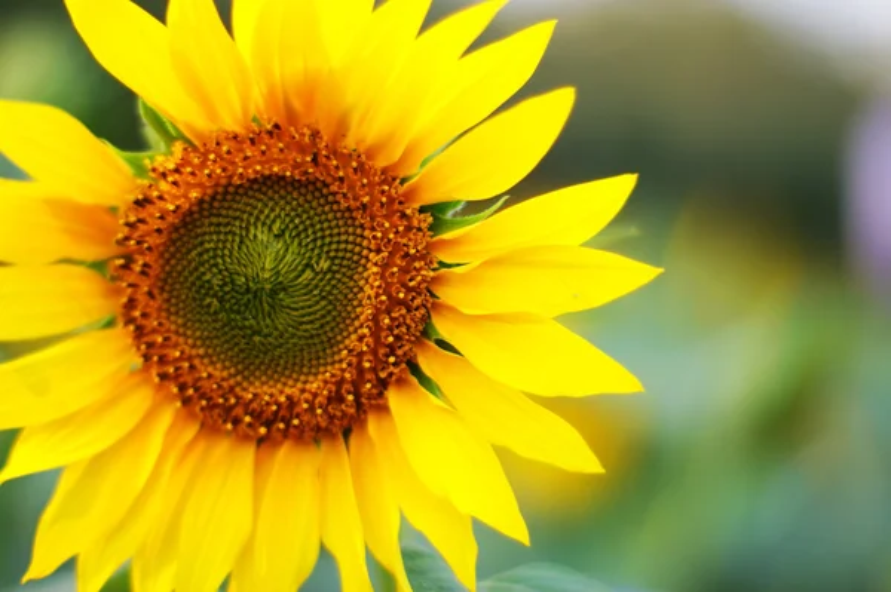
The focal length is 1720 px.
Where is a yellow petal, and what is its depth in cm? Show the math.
Location: (541, 282)
Opposite edges: (431, 288), (660, 270)
Size in pixels = √((660 - 431)² + (288 - 270)²) = 230 px
Physical size ≈ 5.7 cm
Depth = focal length · physical size / size in pixels = 1720 · 5.7 / 230 = 42.6 cm
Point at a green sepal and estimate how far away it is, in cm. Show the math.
Location: (455, 221)
Opposite edges: (431, 224), (508, 198)
Size in pixels = √((508 - 431)² + (224 - 198)²) = 81 px
Physical size ≈ 2.2 cm
Depth = focal length · physical size / size in pixels = 1720 · 2.2 / 81 = 46.7 cm
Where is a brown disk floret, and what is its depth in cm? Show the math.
Location: (275, 282)
Opposite edges: (153, 169), (388, 383)
Size in pixels = √((388 - 153)² + (383 - 169)²) = 318 px
Physical size ≈ 8.6 cm
Depth = focal length · physical size / size in pixels = 1720 · 8.6 / 318 = 46.5 cm
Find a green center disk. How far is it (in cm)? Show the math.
Location: (266, 279)
Opposite edges: (198, 352), (339, 199)
Size in pixels = √((339 - 198)² + (352 - 199)²) = 208 px
Physical size ≈ 5.6 cm
Depth = focal length · physical size / size in pixels = 1720 · 5.6 / 208 = 46.3 cm
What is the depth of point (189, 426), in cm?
47.0
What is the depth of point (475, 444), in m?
0.433
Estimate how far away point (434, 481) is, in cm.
42.9
